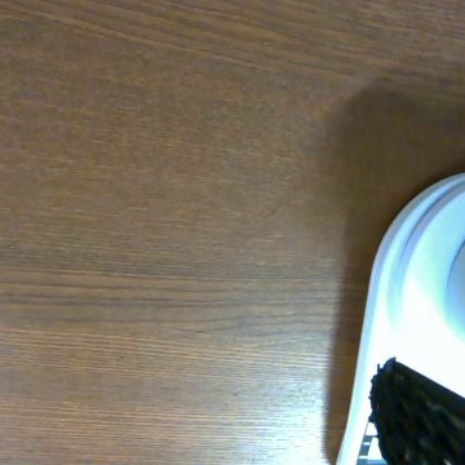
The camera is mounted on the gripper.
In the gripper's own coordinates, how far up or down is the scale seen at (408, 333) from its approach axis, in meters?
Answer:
It's 0.097 m down.
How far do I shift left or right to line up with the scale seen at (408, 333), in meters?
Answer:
I'd say 0.139 m right.
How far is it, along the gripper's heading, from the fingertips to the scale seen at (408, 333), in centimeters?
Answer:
The scale seen at (408, 333): 13.3 cm.
